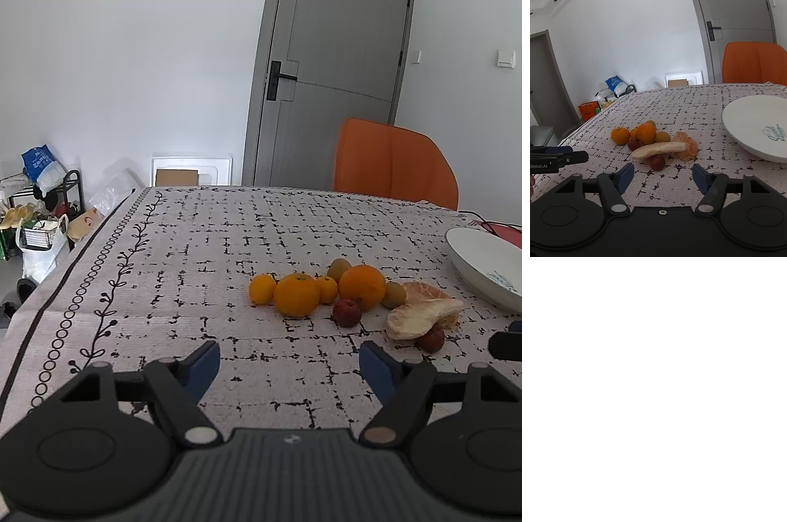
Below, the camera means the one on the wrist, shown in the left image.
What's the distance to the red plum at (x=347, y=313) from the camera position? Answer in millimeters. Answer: Its depth is about 247 mm.
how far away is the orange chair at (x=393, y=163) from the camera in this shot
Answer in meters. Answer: Looks like 0.87 m.
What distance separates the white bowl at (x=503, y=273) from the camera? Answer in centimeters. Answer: Approximately 38 cm.
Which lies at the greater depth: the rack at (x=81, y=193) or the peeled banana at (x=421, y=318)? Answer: The rack, it's more distant.
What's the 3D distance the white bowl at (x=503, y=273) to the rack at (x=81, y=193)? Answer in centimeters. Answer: approx 199 cm
